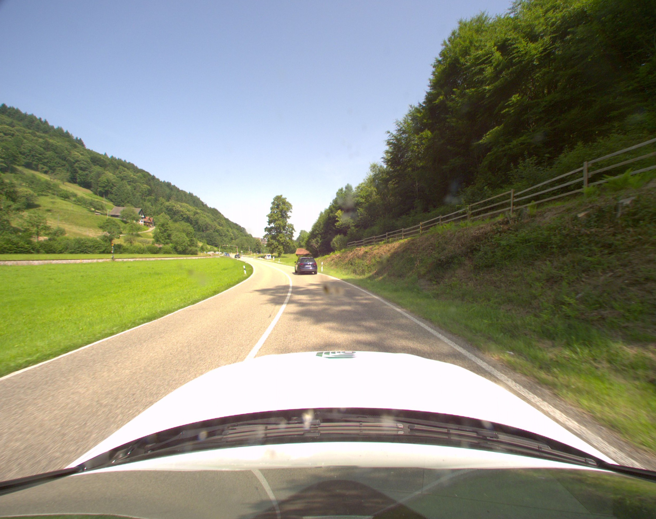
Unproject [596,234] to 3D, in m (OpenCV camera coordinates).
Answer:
(5.72, -0.50, 5.33)

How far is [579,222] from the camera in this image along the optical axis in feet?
18.6

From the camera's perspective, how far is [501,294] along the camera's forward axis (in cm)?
656

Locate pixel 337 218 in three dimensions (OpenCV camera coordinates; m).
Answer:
(1.06, -7.60, 47.39)

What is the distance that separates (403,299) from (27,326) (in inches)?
625

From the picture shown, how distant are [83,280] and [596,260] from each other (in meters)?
36.7

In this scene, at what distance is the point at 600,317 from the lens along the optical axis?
4078mm

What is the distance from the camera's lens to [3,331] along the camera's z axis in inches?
377

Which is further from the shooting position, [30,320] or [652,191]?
[30,320]

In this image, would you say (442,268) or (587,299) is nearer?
(587,299)

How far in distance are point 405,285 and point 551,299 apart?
662 centimetres

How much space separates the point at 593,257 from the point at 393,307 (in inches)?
175

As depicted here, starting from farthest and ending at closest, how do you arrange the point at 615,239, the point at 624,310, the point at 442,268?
1. the point at 442,268
2. the point at 615,239
3. the point at 624,310

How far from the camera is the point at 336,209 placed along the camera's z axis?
1997 inches

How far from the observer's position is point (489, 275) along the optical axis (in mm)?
7942

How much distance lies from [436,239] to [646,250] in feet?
30.9

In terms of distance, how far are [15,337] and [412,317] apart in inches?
529

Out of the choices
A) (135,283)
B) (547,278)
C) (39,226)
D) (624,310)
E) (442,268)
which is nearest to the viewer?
(624,310)

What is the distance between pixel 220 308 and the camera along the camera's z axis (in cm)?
785

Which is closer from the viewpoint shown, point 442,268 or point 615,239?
point 615,239

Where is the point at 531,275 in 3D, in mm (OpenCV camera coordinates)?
(4941, 437, 6102)

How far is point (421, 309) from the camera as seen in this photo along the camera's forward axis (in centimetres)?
687

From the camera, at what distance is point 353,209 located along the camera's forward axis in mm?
47298
